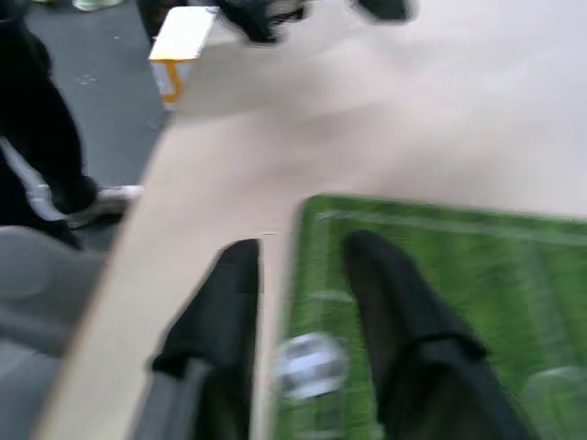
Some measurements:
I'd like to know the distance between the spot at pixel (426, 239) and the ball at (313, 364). 92 millimetres.
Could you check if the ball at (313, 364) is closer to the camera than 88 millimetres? No.
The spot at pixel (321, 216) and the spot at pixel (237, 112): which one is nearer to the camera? The spot at pixel (321, 216).
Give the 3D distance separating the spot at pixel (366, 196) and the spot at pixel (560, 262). 108 millimetres.
